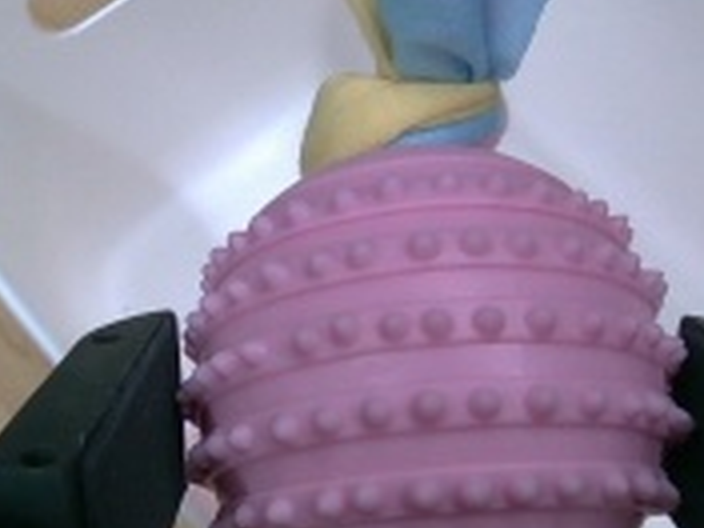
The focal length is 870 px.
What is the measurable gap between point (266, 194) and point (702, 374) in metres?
0.233

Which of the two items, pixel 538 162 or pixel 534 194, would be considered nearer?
pixel 534 194

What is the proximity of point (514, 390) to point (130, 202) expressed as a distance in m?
0.243

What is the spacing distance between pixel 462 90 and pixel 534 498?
41 mm

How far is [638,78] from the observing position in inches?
10.26

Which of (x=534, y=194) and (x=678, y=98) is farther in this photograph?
(x=678, y=98)

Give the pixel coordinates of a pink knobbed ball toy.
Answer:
[434, 394]

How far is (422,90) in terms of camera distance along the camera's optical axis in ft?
0.290

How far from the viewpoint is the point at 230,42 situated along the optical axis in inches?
11.23

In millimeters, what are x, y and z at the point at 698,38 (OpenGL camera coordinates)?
(92, 59, -236)

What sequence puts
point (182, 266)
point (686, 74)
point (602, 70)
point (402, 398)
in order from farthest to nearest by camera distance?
point (182, 266)
point (602, 70)
point (686, 74)
point (402, 398)

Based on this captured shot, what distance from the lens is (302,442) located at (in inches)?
2.90

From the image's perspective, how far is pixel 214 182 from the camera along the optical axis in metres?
0.310

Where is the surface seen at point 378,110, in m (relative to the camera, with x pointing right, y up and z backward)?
(0.003, 0.015, -0.089)

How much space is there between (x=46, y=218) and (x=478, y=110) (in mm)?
206

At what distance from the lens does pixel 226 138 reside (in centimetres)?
30.9

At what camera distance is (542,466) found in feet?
0.235

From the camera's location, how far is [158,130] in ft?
0.945
